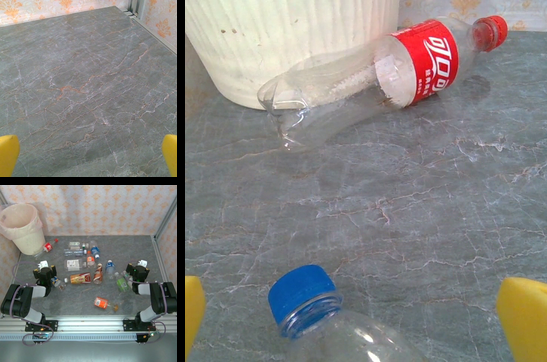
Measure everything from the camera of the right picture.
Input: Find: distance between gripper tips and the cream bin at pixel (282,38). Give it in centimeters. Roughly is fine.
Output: About 21 cm.
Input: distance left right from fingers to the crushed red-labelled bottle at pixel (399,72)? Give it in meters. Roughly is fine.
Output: Right: 0.04 m.
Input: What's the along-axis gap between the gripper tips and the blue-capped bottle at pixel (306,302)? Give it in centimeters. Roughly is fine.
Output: About 2 cm.
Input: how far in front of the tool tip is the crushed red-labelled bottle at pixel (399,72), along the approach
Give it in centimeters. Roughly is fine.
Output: About 19 cm.
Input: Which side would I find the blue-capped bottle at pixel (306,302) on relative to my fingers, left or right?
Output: Left.
